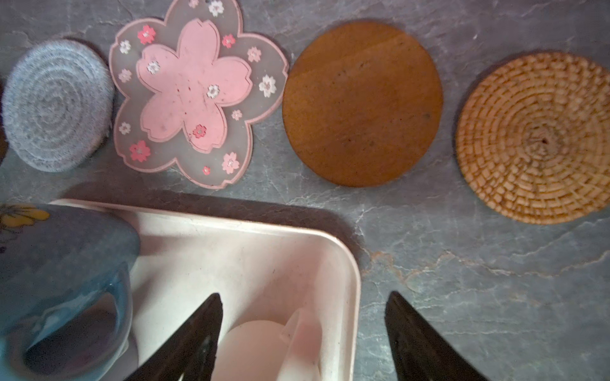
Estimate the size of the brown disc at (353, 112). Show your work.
Physical size ≈ 10.9 cm
Edge pixels: (302, 160), (422, 48)
Size in the image = √((422 − 302)² + (160 − 48)²) = 164 px
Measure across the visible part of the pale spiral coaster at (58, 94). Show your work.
Physical size ≈ 10.6 cm
Edge pixels: (49, 171), (64, 40)
Size in the image = √((64 − 49)² + (171 − 40)²) = 132 px
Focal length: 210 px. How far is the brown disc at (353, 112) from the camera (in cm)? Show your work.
Distance from the camera = focal length × physical size ÷ size in the image = 210 × 10.9 ÷ 164 = 14.0 cm
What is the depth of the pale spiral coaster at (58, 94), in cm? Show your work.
Distance from the camera = focal length × physical size ÷ size in the image = 210 × 10.6 ÷ 132 = 16.9 cm
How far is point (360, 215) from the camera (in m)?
0.161
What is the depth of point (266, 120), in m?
0.170
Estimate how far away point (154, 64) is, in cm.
17.8
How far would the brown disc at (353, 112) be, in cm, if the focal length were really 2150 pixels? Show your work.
Distance from the camera = focal length × physical size ÷ size in the image = 2150 × 10.9 ÷ 164 = 142.9 cm
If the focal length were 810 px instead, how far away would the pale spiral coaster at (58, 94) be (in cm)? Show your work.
Distance from the camera = focal length × physical size ÷ size in the image = 810 × 10.6 ÷ 132 = 65.0 cm
